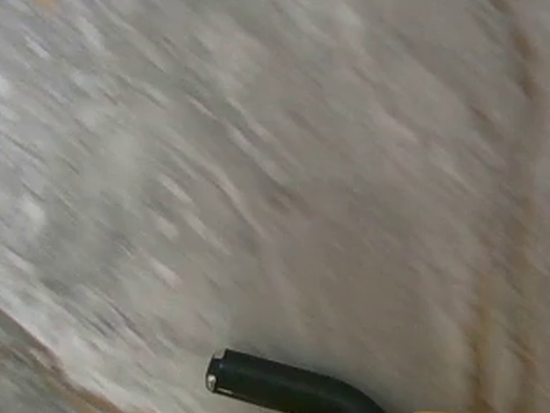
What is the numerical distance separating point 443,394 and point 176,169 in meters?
0.05

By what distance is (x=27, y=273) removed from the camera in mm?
107

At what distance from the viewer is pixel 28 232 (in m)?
0.10

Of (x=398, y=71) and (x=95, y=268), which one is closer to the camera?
(x=398, y=71)

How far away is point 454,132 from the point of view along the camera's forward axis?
83 mm

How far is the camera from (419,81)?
83mm

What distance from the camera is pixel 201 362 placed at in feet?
0.34

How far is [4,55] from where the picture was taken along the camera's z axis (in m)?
0.10

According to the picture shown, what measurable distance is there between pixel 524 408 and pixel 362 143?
1.63 inches

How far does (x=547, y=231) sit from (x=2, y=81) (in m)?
0.08

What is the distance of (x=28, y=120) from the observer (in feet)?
0.33

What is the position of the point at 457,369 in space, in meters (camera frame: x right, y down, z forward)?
(0.025, 0.022, 0.090)

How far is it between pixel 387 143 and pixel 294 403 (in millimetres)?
38

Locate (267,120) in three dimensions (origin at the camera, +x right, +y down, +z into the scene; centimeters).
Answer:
(-0.1, -1.1, 9.0)

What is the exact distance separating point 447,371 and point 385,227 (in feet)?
0.07

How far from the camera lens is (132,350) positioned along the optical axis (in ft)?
0.34

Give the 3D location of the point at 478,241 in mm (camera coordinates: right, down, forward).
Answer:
(26, 4, 85)

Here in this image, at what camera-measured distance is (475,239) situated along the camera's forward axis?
0.09m

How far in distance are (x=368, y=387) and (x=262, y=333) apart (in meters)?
0.02

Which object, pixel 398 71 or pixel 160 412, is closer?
pixel 398 71

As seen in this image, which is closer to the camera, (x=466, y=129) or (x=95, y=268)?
(x=466, y=129)
